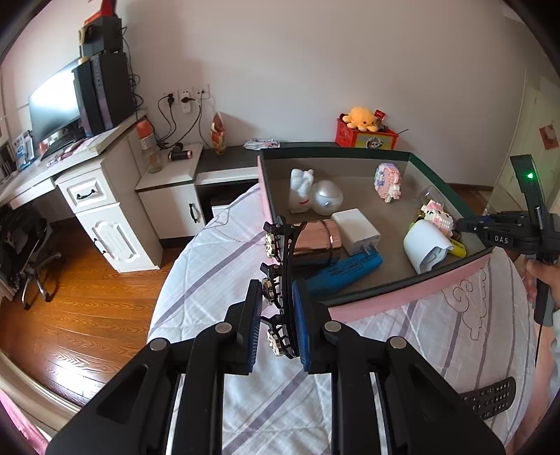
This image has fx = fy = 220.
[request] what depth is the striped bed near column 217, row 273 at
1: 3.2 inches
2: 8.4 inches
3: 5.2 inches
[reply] 2
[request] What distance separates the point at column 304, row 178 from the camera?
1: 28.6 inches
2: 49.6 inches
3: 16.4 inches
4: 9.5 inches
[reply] 4
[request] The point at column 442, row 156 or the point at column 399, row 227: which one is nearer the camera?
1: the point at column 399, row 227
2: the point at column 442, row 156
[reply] 1
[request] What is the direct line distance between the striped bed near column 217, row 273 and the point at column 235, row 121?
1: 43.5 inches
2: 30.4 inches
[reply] 1
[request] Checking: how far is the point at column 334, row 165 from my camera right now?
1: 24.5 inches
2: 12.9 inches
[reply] 2
